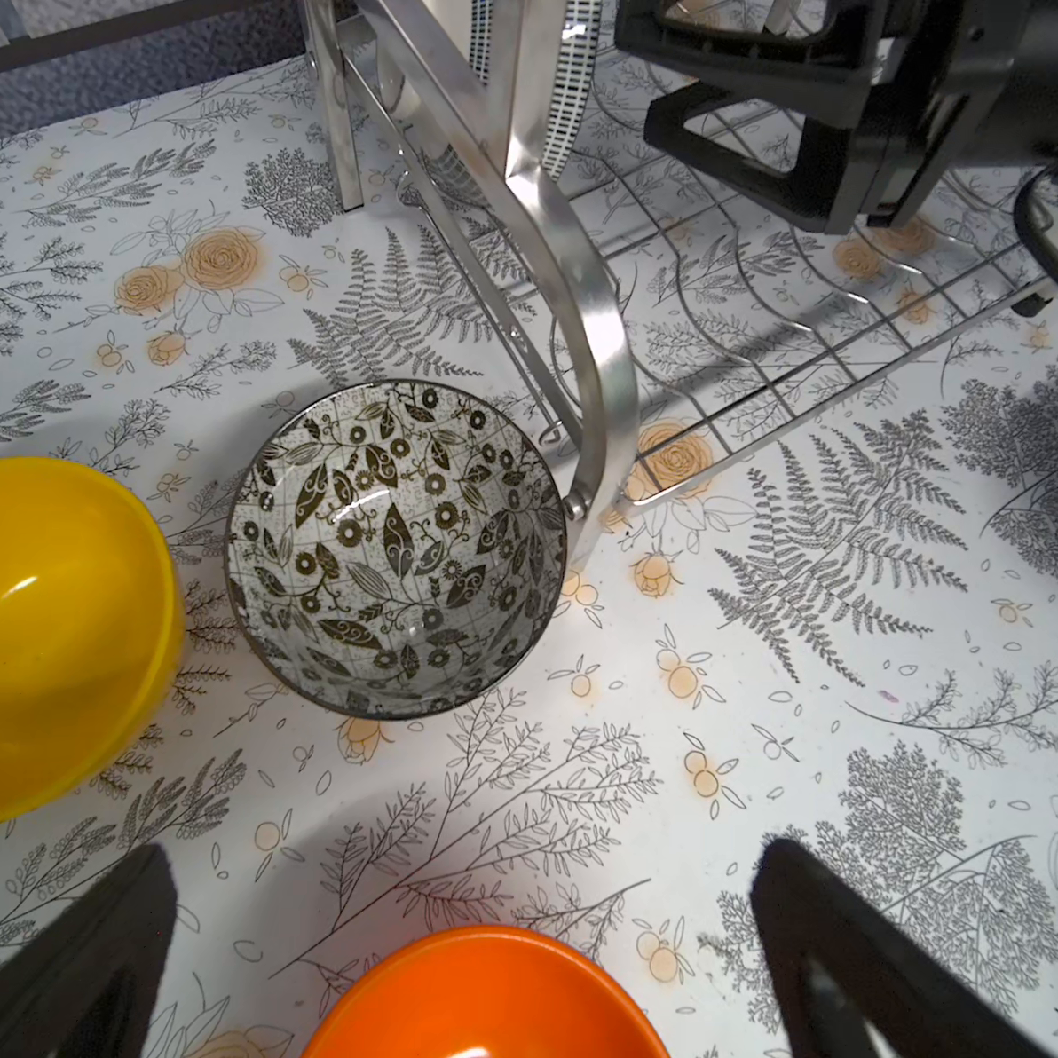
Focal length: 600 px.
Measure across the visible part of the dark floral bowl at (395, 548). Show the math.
Physical size ≈ 11.8 cm
Opposite edges: (226, 549), (566, 549)
Size in the image = 566 - 226 = 340 px
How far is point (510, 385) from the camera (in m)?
0.30
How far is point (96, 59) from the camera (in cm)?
35.4
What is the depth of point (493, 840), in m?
0.23
